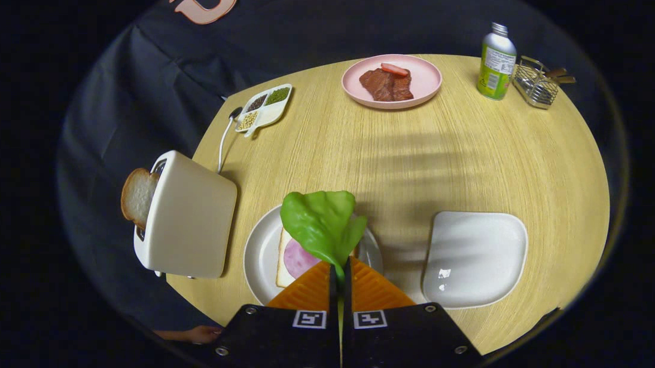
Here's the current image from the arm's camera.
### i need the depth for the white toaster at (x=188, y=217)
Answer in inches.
around 9.8 in

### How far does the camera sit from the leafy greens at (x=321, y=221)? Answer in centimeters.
around 14.5 cm

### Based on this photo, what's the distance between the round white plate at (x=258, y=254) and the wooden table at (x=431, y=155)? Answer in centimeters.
around 31.6 cm

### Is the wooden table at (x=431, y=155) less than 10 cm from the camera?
no

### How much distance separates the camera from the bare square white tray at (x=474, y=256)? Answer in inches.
around 6.7 in

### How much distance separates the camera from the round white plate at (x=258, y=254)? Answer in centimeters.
around 27.9 cm

